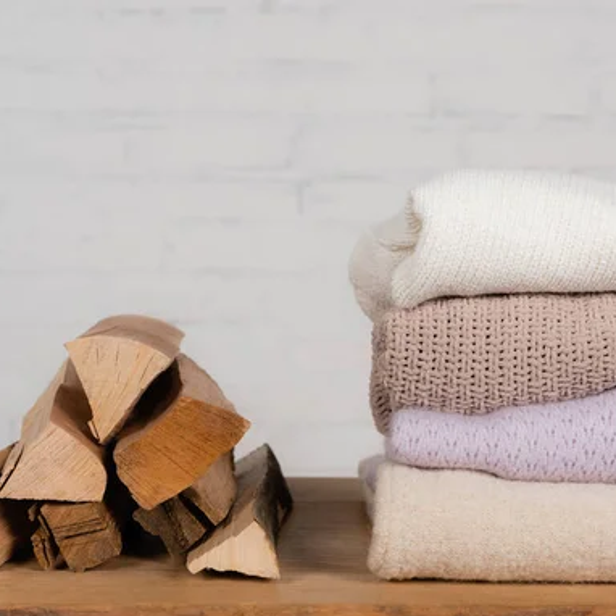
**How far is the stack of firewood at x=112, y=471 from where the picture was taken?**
1.60 m.

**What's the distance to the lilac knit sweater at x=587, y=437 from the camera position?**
1.50 m.

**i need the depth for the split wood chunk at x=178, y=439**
1.49 m.

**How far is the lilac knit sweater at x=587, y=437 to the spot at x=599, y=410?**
0.03 m.

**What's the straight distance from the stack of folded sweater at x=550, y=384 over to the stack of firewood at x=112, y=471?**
0.41 m.

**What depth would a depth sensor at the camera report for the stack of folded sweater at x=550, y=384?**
1.53 m.

